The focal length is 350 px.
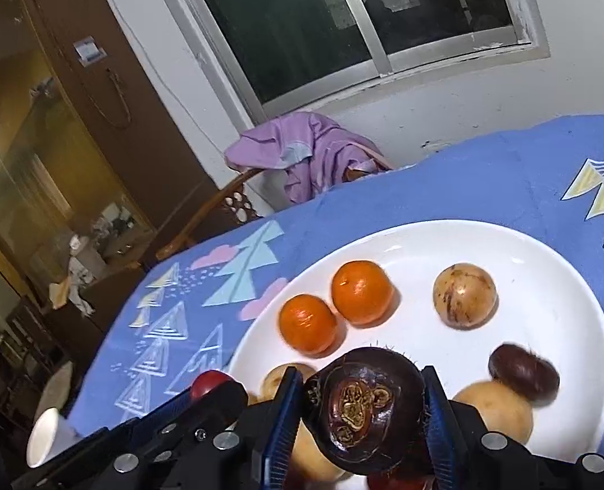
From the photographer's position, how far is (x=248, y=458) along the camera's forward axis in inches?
2.77

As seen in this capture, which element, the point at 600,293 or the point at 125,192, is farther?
the point at 125,192

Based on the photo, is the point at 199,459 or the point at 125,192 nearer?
the point at 199,459

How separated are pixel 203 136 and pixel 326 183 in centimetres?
67.3

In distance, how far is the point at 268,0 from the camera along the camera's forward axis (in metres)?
1.096

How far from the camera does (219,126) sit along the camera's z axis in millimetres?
1304

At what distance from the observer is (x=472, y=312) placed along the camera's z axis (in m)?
0.195

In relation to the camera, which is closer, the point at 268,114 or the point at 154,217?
the point at 154,217

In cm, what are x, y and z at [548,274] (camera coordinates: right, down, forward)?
(15.9, 1.5, 18.4)

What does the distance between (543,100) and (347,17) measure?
760 mm

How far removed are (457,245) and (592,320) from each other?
0.417ft

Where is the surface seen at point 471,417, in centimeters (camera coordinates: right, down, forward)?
(4.4, 4.5, 7.5)

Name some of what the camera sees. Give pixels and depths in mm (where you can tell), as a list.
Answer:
- tan spotted fruit (466, 295): 196 mm
- dark brown water chestnut (364, 408)
- white paper cup (44, 436)

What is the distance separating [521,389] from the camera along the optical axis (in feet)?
0.429

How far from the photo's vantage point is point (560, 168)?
0.932 feet

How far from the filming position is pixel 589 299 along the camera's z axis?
0.145 m

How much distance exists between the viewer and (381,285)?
24.2 cm

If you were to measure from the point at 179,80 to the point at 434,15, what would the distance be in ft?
3.184
